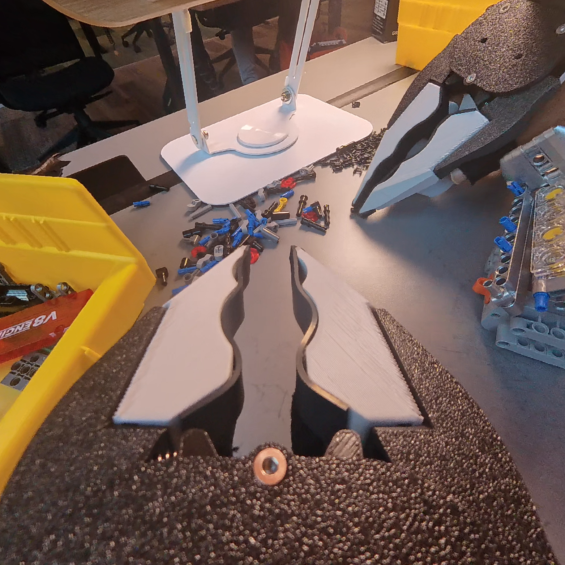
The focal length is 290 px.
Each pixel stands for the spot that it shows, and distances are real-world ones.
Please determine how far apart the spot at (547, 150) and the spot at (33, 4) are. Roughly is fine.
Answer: 90 in
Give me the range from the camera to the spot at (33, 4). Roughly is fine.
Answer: 56 in
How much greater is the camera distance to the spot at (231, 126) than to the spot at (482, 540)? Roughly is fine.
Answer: 13 in
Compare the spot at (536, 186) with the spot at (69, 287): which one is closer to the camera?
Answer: The spot at (536, 186)
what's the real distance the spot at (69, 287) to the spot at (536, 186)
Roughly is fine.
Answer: 13 in
